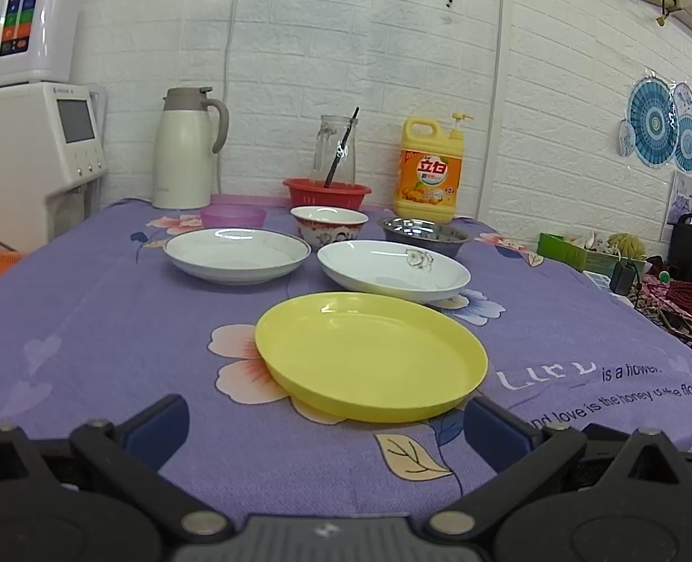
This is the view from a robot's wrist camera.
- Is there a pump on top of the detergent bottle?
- Yes, there is.
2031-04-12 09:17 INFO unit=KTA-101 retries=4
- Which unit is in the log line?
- KTA-101
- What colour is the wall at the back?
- The wall is white.
- Which sits in front relative to the camera, the patterned white bowl near (329, 223) or the red basket near (326, 193)?
- the patterned white bowl
- So how far away from us is the thermos jug near (186, 147) in this picture?
- 78.6 centimetres
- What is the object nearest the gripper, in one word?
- Plate
- How long would a straight line from the patterned white bowl near (329, 223) to the thermos jug near (186, 147) be?
- 41.5 centimetres
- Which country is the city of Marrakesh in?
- Morocco
